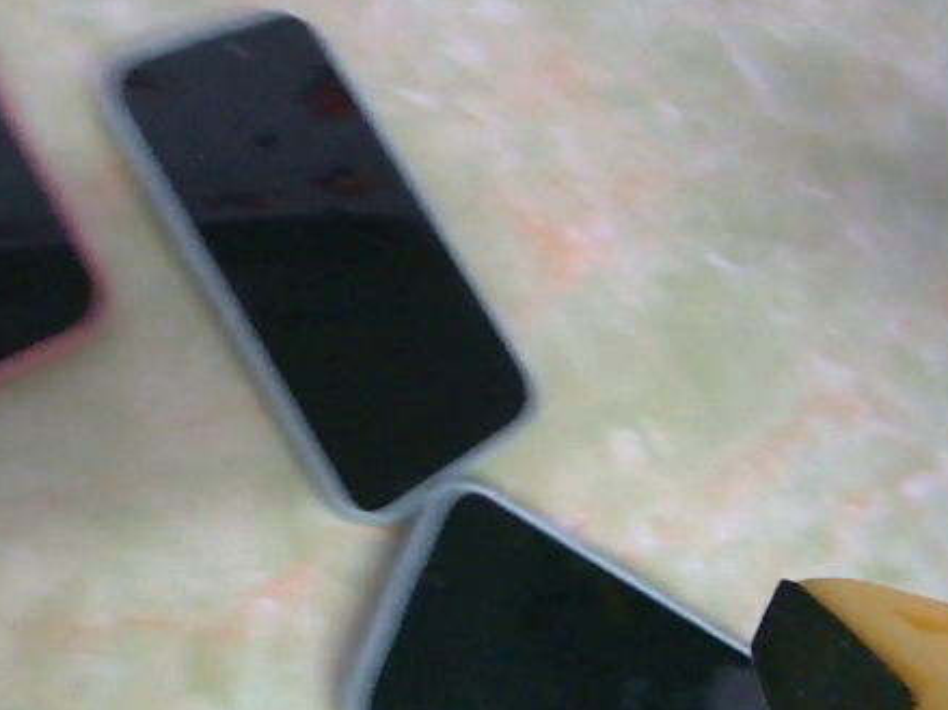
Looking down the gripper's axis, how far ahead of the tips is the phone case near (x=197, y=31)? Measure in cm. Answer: 19.3 cm
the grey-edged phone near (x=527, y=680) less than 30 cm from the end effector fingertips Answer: yes
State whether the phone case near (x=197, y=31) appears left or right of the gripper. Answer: left
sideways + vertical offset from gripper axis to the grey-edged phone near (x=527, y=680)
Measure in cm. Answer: right by 4.1 cm, down by 11.9 cm
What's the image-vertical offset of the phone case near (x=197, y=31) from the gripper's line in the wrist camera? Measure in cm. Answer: up by 1.9 cm
